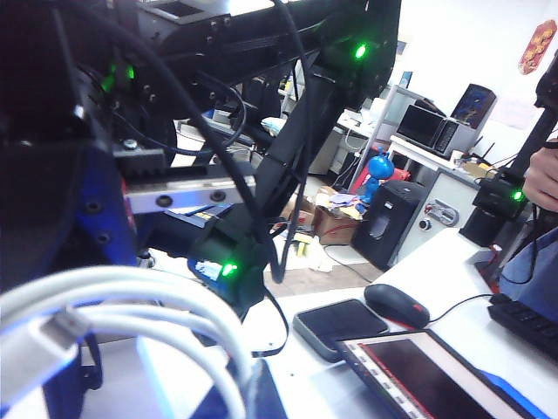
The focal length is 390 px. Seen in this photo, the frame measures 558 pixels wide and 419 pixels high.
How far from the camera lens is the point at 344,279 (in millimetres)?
2277

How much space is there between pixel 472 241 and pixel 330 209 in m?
1.882

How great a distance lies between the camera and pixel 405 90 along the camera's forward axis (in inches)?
117.83

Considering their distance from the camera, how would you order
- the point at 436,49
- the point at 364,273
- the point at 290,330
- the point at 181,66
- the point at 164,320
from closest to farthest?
the point at 164,320 → the point at 181,66 → the point at 290,330 → the point at 364,273 → the point at 436,49

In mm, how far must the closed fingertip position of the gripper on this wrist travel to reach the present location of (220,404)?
17

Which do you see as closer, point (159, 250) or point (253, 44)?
point (253, 44)

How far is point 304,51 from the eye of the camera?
0.314m

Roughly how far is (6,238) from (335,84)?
36.2 centimetres

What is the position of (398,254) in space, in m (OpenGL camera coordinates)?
(0.712, -0.279, -2.527)

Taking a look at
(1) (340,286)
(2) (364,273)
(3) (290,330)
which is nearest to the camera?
(3) (290,330)

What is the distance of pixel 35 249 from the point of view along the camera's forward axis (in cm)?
11.3

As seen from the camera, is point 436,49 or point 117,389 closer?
point 117,389

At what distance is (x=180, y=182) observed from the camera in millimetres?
157

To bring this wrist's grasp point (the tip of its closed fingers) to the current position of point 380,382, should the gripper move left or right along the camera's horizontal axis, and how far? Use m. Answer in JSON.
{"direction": "right", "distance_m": 0.112}

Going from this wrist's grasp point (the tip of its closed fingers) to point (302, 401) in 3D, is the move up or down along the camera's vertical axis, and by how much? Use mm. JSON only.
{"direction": "down", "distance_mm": 170}

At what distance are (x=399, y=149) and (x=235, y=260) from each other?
263.8 cm

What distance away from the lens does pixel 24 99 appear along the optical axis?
0.128 meters

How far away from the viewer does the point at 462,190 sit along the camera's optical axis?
7.297 feet

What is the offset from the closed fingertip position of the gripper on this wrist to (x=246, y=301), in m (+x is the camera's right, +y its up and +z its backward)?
(-0.033, -0.058, -0.325)

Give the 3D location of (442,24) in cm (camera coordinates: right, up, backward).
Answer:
(122.7, 146.0, -312.9)

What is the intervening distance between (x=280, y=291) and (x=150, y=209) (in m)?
1.806

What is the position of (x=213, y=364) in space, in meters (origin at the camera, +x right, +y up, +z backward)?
(-0.016, -0.034, -0.088)

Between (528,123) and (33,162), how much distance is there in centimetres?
313.5

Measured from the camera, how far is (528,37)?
8.921 feet

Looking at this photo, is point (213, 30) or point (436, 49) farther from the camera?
point (436, 49)

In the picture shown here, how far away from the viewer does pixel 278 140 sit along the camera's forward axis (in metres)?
0.440

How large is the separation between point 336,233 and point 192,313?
2.616 m
